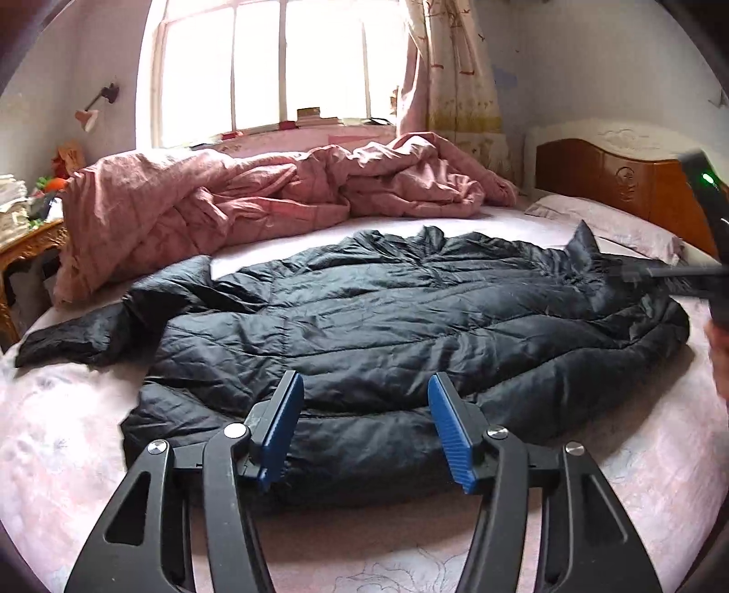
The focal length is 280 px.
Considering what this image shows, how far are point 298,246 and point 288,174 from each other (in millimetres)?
265

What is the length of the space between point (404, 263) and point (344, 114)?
127.0 cm

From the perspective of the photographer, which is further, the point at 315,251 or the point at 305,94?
the point at 305,94

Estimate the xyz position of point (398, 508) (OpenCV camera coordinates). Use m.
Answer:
(0.017, 0.098, 0.107)

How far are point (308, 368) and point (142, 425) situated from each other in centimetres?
9.7

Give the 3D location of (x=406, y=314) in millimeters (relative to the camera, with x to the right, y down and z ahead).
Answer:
(30, 7, 191)

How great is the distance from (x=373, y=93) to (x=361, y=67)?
0.589 feet

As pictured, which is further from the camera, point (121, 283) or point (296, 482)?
point (121, 283)

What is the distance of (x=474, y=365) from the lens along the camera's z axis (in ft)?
0.459

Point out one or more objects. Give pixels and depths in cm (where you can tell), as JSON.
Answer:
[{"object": "crumpled pink quilt", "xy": [255, 191], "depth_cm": 60.3}, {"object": "black padded coat", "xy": [387, 319], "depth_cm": 18.9}, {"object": "bed", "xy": [68, 456]}]

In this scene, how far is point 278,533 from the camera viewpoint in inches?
3.73

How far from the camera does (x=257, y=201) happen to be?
1.894 ft

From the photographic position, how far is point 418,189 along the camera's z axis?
729 mm

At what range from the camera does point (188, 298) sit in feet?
0.709

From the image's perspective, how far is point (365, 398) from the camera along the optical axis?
0.415ft

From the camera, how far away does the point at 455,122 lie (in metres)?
1.107

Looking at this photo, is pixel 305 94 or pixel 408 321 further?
pixel 305 94

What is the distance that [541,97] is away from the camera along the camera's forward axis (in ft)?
3.440
